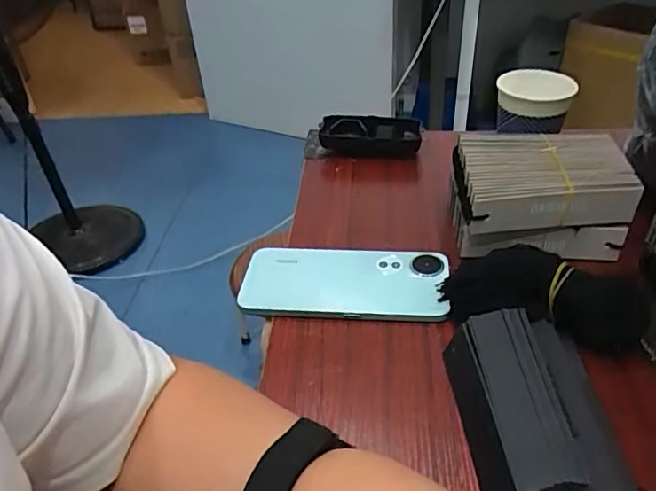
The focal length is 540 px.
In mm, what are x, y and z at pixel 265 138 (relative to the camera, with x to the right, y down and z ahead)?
(-267, -465, 2446)

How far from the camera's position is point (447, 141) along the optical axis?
0.622m

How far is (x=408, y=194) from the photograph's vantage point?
73.6 centimetres

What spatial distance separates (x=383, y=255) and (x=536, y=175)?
0.136m

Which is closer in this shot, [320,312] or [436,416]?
[436,416]

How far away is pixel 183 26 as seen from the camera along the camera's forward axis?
2687mm

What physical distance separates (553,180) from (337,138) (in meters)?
0.242

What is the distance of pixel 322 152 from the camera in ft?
2.009

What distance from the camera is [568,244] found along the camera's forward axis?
43.4 centimetres

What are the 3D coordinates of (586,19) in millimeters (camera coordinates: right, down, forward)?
(865, -747, 1830)

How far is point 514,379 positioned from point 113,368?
0.221 meters

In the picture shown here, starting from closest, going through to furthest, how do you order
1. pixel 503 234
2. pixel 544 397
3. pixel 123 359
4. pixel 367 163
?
pixel 123 359
pixel 544 397
pixel 503 234
pixel 367 163

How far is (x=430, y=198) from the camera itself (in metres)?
0.727

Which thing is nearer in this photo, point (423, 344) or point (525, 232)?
point (423, 344)

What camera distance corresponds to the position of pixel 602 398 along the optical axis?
12.87 inches

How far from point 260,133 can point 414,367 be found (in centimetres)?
213.2

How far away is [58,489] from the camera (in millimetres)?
245

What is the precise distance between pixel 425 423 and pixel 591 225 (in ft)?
0.708

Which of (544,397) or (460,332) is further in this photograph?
(460,332)

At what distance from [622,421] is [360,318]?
0.183 metres

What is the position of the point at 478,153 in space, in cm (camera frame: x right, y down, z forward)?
(12.7, -7.6, 45.5)

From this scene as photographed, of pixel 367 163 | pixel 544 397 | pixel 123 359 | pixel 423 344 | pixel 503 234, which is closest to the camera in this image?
pixel 123 359

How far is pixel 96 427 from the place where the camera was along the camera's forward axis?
242mm
